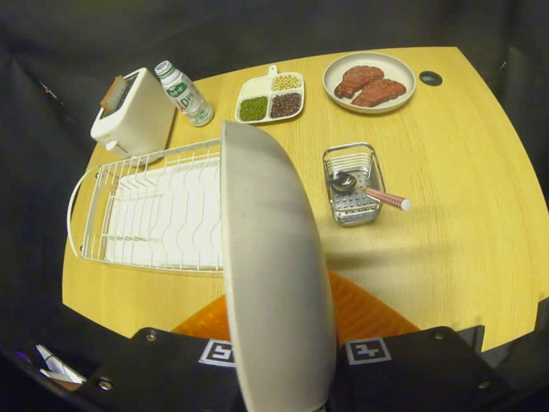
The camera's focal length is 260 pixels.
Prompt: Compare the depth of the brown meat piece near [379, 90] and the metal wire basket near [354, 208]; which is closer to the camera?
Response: metal wire basket

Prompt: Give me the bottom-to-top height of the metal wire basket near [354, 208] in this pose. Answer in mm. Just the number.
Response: 74

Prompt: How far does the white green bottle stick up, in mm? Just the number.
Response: 205

